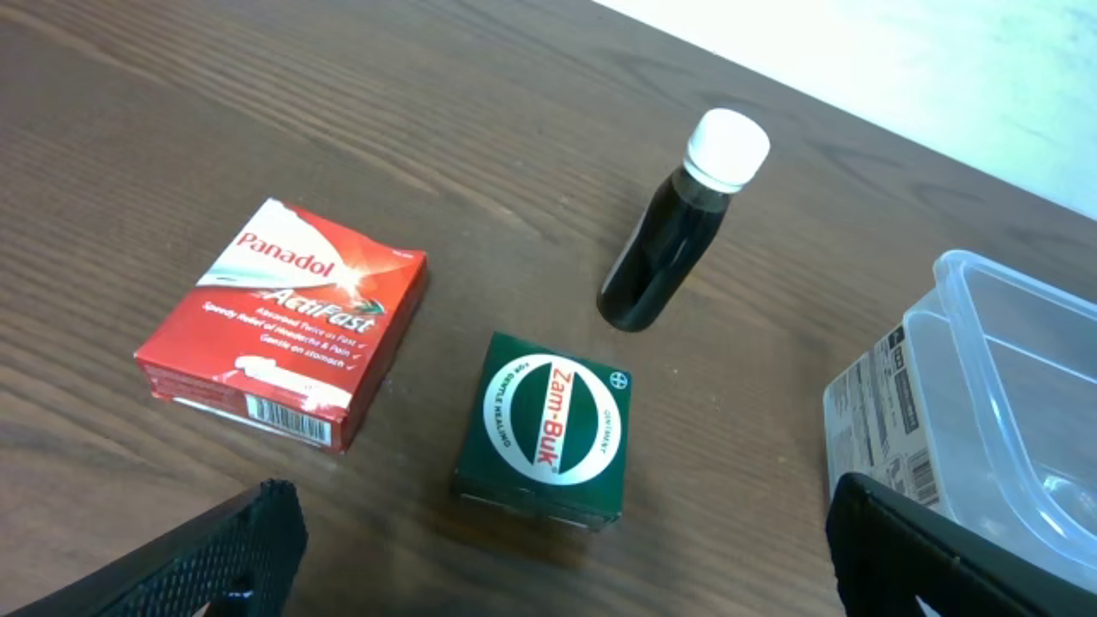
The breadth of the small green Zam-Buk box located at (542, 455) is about 0.060 m.
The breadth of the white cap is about 0.029 m.
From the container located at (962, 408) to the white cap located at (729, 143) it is 0.136 m.
